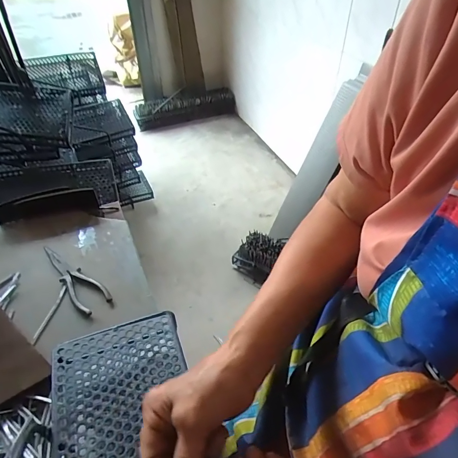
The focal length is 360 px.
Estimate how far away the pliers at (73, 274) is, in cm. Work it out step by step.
Edges: (43, 247), (112, 303)
Physical span across the view ≈ 14.7 cm
Span in the image = √((112 − 43)² + (303 − 247)²) = 89 px
Depth = focal length × physical span ÷ span in the image = 360 × 14.7 ÷ 89 = 59.5 cm
